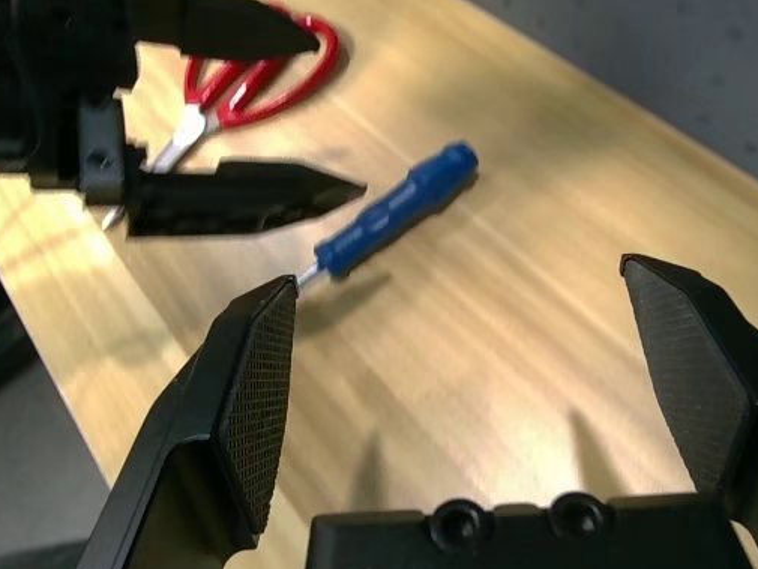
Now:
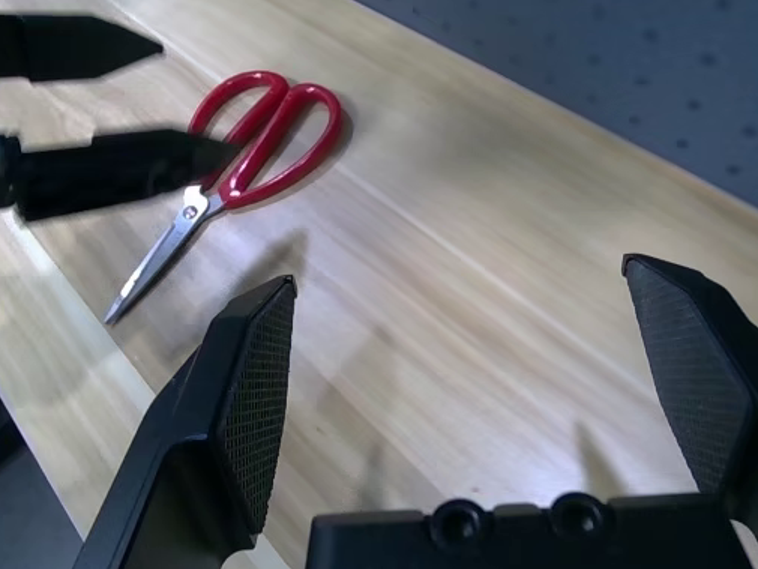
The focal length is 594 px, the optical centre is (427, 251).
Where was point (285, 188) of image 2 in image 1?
[280, 112]
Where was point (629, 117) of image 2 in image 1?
[611, 62]
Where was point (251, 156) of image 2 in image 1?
[249, 83]
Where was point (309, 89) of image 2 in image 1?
[308, 18]
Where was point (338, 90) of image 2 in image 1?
[336, 21]
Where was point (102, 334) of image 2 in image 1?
[99, 236]
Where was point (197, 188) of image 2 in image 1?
[196, 107]
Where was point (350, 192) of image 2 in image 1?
[340, 120]
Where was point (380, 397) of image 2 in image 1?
[349, 307]
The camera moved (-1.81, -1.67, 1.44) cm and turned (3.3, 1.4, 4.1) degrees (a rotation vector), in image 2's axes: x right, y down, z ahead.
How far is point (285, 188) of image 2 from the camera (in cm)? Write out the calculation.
In image 1: (280, 112)
Lens distortion: small
Without the rotation = (280, 112) rotated by (-3.3, -1.4, -4.1) degrees = (258, 158)
Parallax in y = 158 - 188 = -30 px
Pixels from centre = 158 - 251 = -93 px
Depth = (focal length × move down - pixels from centre × move ahead) / parallax = (594 × (-1.67) - (-93) × 1.44) / (-30) = (-991.98 - (-133.92)) / (-30) = -858.06 / (-30) = 28.6 cm
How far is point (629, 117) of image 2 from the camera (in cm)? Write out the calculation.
In image 1: (611, 62)
Lens distortion: small
Without the rotation = (611, 62) rotated by (-3.3, -1.4, -4.1) degrees = (580, 88)
Parallax in x = 580 - 629 = -49 px
Pixels from centre = 580 - 427 = 153 px
Depth = (focal length × move right - pixels from centre × move ahead) / parallax = (594 × (-1.81) - 153 × 1.44) / (-49) = (-1075.14 - 220.32) / (-49) = -1295.46 / (-49) = 26.4 cm
